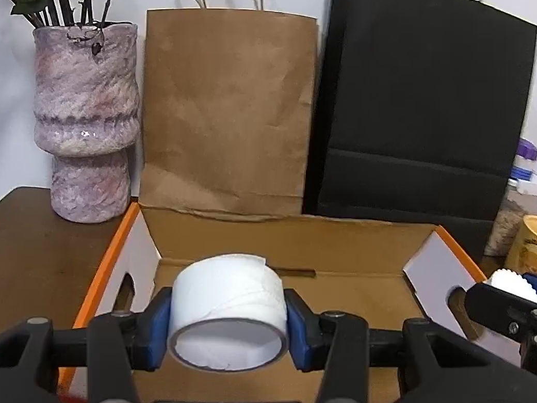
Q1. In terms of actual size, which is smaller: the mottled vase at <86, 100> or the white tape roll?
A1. the white tape roll

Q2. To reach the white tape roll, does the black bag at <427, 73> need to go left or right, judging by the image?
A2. left

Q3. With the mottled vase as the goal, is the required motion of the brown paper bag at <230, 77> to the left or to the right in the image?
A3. left

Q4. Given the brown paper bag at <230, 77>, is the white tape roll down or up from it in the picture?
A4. down

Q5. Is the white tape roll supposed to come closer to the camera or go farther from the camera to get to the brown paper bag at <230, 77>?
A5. farther

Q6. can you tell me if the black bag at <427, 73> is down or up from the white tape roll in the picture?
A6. up

